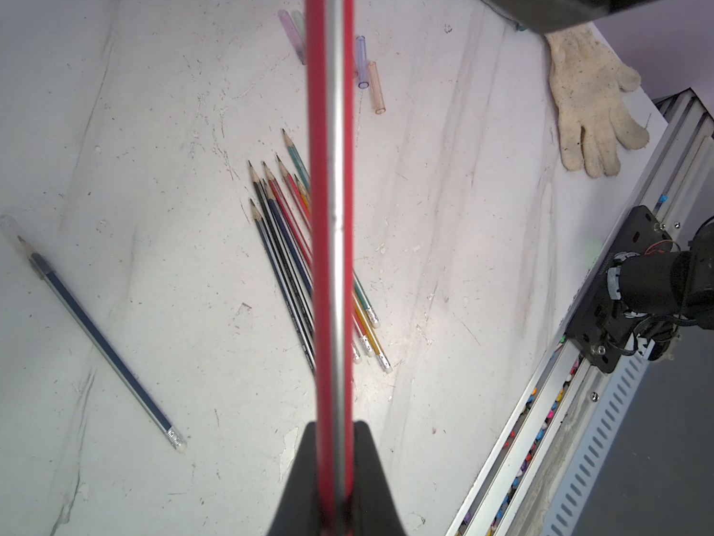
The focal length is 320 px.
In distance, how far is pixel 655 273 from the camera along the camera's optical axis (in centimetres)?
35.2

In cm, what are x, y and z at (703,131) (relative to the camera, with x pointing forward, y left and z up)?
(49.5, -50.5, 18.8)

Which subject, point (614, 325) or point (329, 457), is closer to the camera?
point (329, 457)

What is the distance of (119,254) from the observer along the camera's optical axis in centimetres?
23.9

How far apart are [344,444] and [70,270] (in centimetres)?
26.9

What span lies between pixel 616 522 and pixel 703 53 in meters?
0.570

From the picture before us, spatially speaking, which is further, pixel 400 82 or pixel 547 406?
pixel 547 406

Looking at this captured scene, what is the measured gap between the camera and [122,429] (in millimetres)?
233

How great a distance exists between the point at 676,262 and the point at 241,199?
428 mm

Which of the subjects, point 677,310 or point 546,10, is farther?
point 677,310

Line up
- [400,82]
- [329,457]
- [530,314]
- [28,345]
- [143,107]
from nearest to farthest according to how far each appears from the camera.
[329,457] → [28,345] → [143,107] → [400,82] → [530,314]

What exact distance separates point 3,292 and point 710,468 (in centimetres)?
76.2

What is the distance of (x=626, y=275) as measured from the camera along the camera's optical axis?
37.7 centimetres

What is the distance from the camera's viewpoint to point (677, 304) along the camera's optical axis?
0.334 meters

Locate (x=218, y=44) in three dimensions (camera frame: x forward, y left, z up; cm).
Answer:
(27.4, 12.3, 18.6)

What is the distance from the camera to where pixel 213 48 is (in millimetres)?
272

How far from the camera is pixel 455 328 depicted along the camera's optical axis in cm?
33.3

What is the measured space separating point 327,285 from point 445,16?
0.417m

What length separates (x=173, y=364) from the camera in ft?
0.810

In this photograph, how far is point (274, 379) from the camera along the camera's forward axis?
0.271m

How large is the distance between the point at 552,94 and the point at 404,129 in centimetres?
20.9

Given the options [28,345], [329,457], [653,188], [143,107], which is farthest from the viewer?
[653,188]

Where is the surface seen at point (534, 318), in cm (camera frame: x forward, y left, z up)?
(36.7, -19.4, -5.1)
